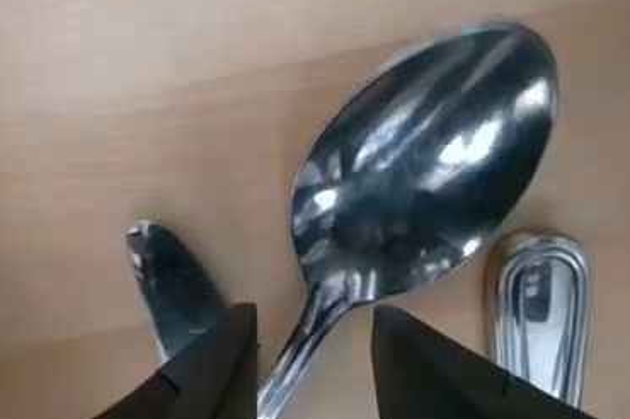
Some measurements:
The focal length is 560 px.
(1) The silverware at (540, 302) stays put; if you carried the large polished spoon at (419, 164) there, would you move it right or left across the image?
Solution: right
(2) In image coordinates, must the silverware at (540, 302) move up or down to reach the large polished spoon at (419, 164)?
Solution: up
(3) do the fingertips undershoot the large polished spoon at (419, 164) when the gripper goes 20mm forward? Reply YES or NO.
Solution: NO
